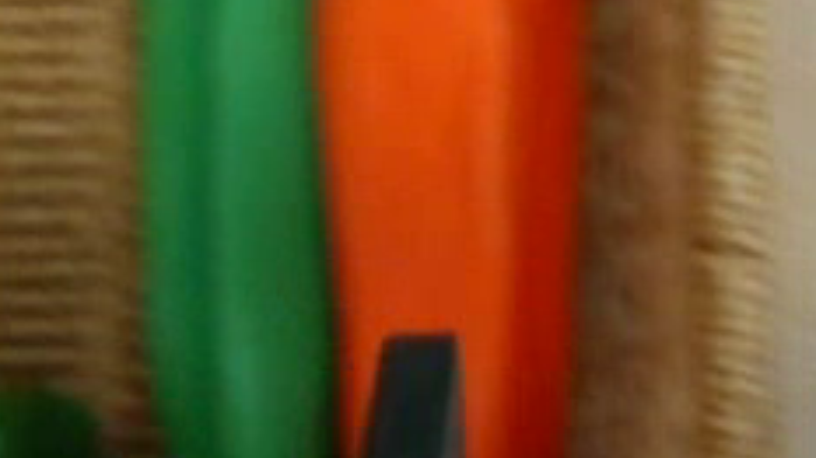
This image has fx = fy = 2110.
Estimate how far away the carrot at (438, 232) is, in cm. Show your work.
Actual size: about 4.0 cm
Endpoints: (327, 232), (579, 232)
Apparent size = 579 - 327 = 252 px
Distance from the camera = focal length * actual size / apparent size = 2110 * 4.0 / 252 = 33.5 cm
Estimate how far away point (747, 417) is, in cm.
28.0
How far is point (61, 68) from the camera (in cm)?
37.0
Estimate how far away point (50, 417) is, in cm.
31.7
